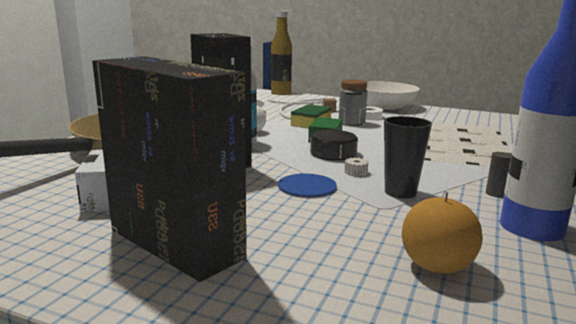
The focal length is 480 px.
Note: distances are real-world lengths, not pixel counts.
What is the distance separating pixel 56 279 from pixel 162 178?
0.142 meters

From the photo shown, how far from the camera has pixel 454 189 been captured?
0.706 metres

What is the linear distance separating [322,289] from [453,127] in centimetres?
71.9

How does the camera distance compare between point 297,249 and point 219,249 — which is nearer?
point 219,249

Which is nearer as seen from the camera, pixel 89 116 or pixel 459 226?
pixel 459 226

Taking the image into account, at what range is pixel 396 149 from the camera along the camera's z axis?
0.644 m

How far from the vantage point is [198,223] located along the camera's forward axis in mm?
444

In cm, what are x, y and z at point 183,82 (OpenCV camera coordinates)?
(-8.8, -6.7, 40.7)

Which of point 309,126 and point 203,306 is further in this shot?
point 309,126

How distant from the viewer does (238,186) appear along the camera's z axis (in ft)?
1.552

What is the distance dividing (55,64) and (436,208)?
6.922ft

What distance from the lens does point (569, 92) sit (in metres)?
0.500

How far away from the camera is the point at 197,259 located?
456 millimetres

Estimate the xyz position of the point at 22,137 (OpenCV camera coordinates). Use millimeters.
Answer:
(-1148, -104, 2099)

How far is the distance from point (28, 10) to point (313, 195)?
6.141 ft

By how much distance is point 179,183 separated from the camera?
0.447m

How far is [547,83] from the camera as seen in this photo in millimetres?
510

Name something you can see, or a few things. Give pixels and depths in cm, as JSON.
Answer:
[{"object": "bottle", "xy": [281, 57], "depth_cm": 134.6}, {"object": "bowl", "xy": [390, 98], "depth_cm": 116.8}, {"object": "can", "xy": [333, 144], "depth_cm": 80.9}, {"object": "box", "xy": [175, 159], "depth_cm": 44.2}]
